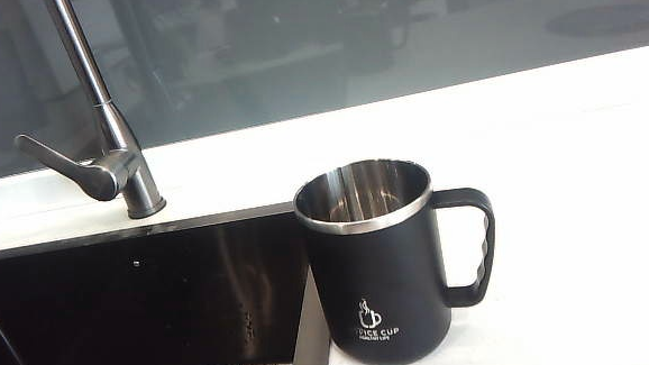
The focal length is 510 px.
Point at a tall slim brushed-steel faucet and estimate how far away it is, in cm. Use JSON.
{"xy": [121, 170], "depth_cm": 56.4}
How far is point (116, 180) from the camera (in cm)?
54.9
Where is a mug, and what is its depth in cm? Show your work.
Location: (381, 328)
Endpoints: (378, 159), (433, 349)
Apparent size = sqrt((433 - 378)^2 + (349 - 159)^2) = 198 px
Real size: about 12.3 cm
Distance = focal length * real size / apparent size = 510 * 12.3 / 198 = 31.7 cm
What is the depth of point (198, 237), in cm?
55.0
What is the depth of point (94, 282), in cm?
59.1
